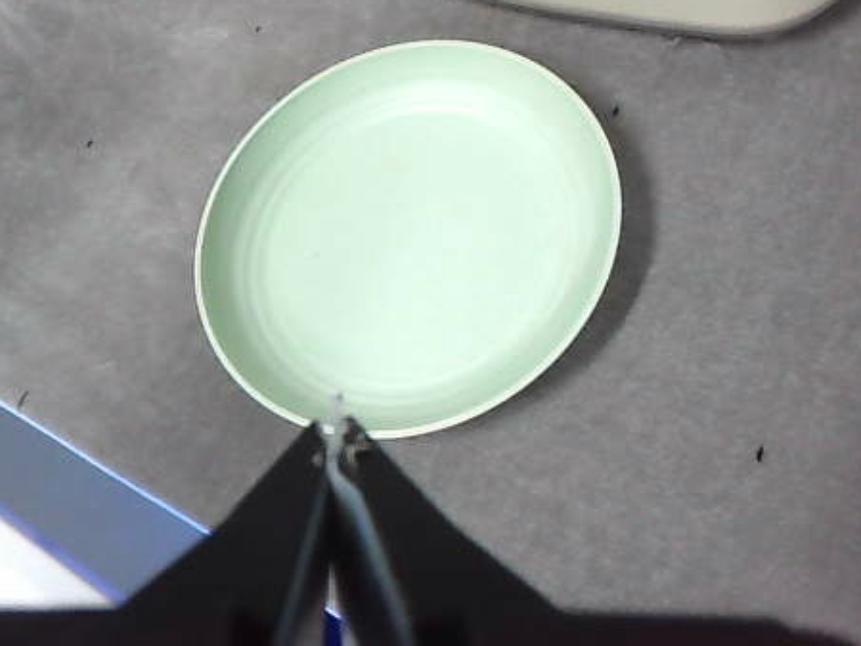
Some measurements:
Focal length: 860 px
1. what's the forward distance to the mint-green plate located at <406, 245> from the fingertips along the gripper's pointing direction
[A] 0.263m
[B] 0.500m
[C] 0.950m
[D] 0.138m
A
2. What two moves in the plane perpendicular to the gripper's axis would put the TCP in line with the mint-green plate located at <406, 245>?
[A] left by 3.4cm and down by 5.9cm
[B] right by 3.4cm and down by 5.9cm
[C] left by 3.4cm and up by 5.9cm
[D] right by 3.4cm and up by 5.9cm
B
